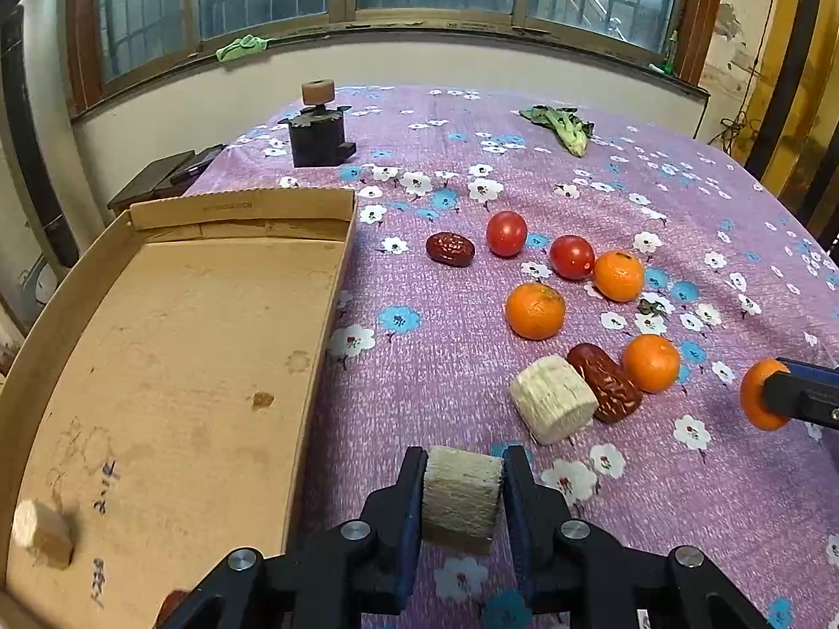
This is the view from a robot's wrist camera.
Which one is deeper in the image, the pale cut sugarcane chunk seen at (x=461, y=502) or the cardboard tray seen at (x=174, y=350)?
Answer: The farther one is the cardboard tray.
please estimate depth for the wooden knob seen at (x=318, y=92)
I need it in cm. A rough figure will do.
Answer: Somewhere near 28 centimetres.
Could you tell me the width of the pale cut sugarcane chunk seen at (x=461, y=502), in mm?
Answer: About 22 millimetres, judging by the image.
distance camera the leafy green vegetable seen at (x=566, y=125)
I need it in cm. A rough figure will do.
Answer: Its depth is about 43 centimetres.
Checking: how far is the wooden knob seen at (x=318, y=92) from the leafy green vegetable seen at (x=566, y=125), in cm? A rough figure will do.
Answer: It comes to 32 centimetres.
